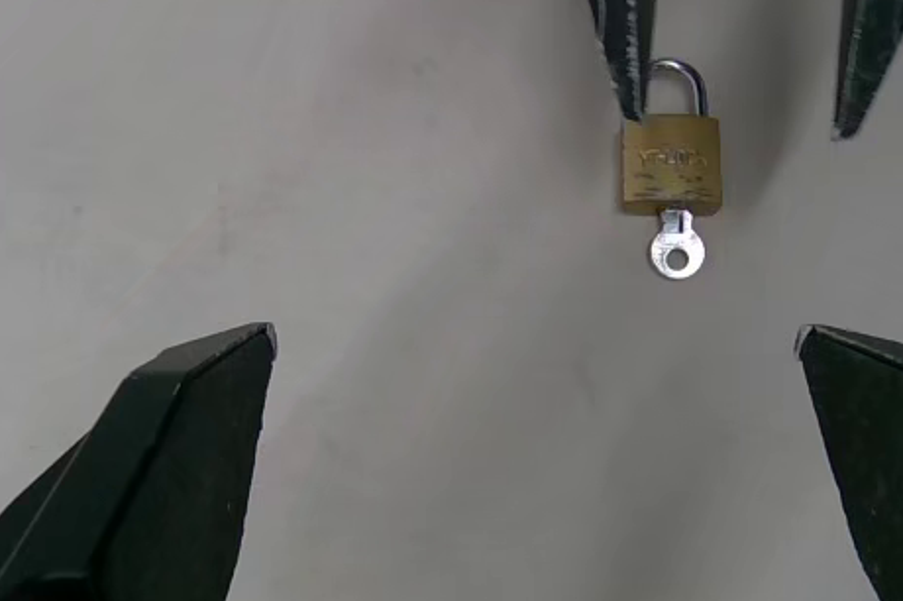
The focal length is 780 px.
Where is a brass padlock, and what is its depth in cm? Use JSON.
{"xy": [672, 152], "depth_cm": 18.0}
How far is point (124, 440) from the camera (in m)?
0.068
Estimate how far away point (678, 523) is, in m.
0.162
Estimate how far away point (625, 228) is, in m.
0.188
